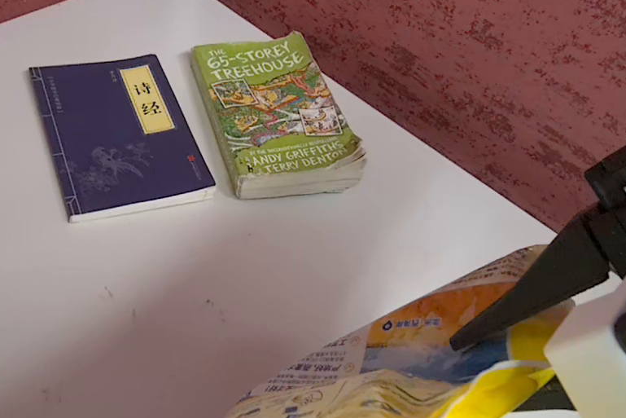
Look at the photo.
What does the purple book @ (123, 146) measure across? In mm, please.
approximately 128 millimeters

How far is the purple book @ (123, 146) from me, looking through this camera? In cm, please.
approximately 50.9 centimeters

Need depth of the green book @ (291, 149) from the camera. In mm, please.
approximately 530 millimeters

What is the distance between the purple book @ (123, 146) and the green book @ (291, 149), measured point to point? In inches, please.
approximately 6.3 inches

